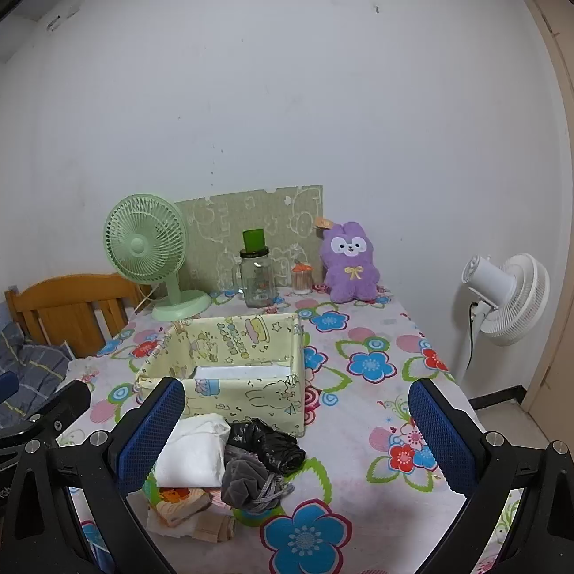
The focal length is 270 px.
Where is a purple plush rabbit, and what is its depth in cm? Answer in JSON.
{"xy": [345, 250], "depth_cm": 66.1}
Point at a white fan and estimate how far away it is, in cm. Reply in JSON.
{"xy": [512, 292], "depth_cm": 58.5}
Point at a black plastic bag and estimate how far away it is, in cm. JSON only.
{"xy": [277, 449], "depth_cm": 25.4}
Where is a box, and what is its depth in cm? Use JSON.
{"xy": [237, 367], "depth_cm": 43.0}
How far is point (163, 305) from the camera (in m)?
0.687
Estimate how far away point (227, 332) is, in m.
0.411
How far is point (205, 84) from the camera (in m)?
0.555
